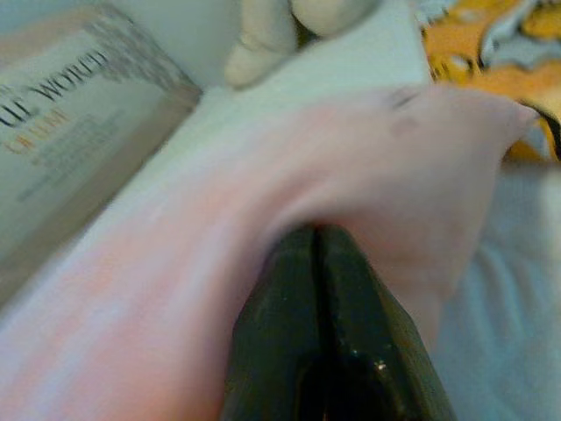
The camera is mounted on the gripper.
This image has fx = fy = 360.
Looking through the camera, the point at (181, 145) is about 94.1cm away.
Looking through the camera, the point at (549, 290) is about 20.1cm away.
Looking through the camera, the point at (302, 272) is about 7.0cm away.
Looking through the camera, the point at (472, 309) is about 21.8cm away.
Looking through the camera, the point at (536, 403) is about 17.2cm away.
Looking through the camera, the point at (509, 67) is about 35.6cm away.
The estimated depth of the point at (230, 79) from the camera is 102.5cm.
